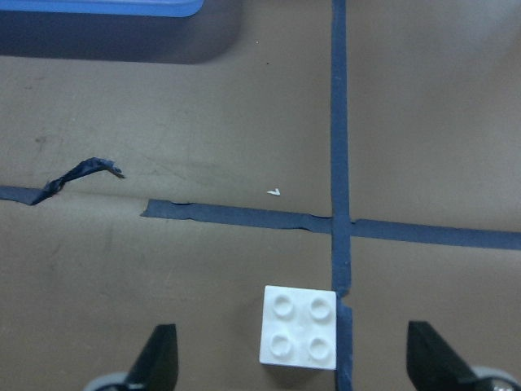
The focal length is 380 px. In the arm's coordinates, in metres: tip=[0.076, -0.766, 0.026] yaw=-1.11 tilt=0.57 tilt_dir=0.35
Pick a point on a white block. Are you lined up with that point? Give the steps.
White block: at (299, 317)
Where the gripper would land: (289, 332)
Gap right in the image: about 0.004 m
Gap up in the image: about 0.007 m
Image right, in the arm's axes = (cos(yaw), sin(yaw)) = (cos(-1.11), sin(-1.11)) = (0.445, -0.896)
Image up, in the arm's axes = (-sin(yaw), cos(yaw)) = (0.896, 0.445)
Move = gap right * image right + gap up * image up = 0.004 * (0.445, -0.896) + 0.007 * (0.896, 0.445) = (0.008, 0.000) m
New position = tip + move = (0.076, -0.766) + (0.008, 0.000) = (0.084, -0.766) m
Length of the move = sqrt(0.008^2 + 0.000^2) = 0.008 m
Lined up (within 0.02 m)? 0.008 < 0.02, so yes
